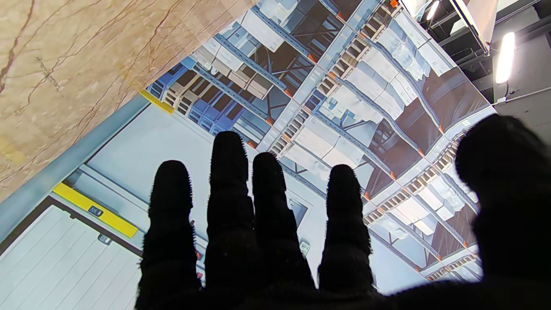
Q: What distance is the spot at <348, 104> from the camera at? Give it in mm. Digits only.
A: 637
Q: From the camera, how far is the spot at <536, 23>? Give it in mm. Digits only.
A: 2819
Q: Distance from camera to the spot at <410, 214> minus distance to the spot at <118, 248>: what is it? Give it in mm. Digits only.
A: 244
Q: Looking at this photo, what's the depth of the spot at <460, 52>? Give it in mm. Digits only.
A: 2850
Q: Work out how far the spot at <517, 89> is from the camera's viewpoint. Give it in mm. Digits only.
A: 2814
